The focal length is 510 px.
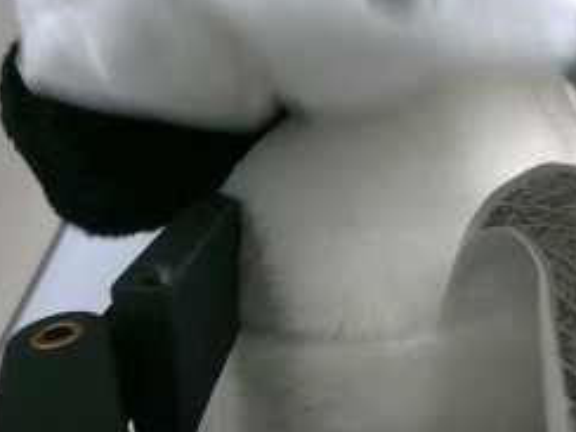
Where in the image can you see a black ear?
(109, 168)

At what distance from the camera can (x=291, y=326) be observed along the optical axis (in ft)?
0.32

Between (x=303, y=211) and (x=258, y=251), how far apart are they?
12 millimetres

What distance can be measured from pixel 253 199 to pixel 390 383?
0.04 metres

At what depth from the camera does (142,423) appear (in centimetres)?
7.6

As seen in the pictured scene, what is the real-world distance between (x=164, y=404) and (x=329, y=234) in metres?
0.04

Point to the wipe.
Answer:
(322, 12)

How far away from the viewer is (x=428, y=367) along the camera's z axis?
9.0cm

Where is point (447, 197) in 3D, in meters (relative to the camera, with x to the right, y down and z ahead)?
(0.028, -0.003, 0.085)

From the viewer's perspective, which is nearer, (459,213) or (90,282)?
(459,213)

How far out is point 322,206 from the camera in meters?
0.09

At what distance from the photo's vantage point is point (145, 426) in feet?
0.25

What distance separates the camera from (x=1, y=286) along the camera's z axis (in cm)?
29.1

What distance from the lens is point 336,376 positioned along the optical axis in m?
0.10

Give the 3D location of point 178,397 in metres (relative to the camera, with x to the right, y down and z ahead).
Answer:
(-0.015, 0.025, 0.075)

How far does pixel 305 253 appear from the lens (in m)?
0.09

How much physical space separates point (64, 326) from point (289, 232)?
0.04 m

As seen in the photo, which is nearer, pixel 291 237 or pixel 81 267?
pixel 291 237

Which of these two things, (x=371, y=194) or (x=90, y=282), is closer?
(x=371, y=194)
